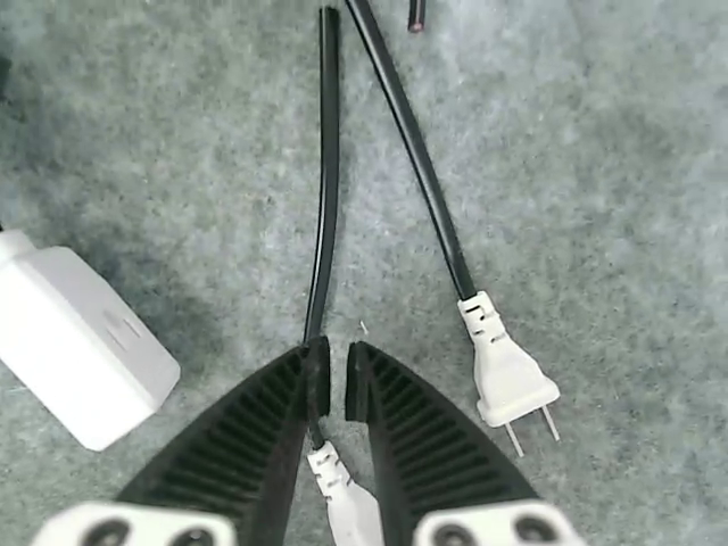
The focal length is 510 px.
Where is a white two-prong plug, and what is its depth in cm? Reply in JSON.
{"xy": [514, 387], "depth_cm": 15.6}
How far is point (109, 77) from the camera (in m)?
0.142
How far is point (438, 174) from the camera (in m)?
0.154
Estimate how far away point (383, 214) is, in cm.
15.5
